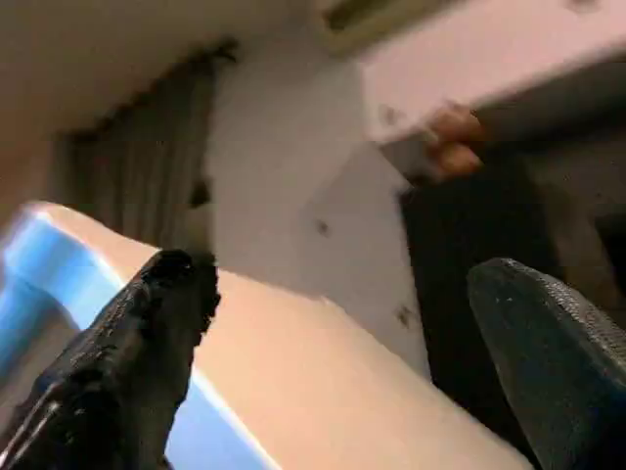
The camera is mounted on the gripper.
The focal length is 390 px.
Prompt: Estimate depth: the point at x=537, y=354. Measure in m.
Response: 0.073 metres

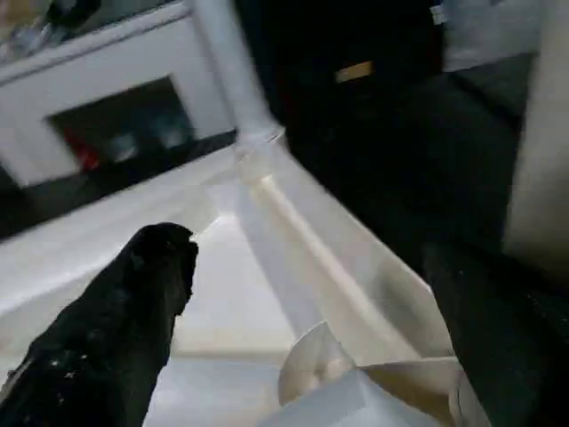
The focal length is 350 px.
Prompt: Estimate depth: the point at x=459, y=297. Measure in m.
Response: 0.085 metres

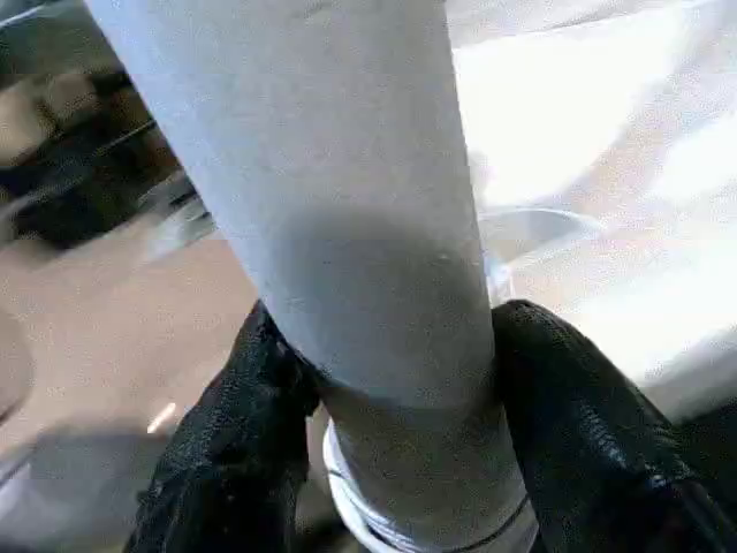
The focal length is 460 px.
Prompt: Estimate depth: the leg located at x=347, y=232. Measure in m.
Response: 0.061 metres

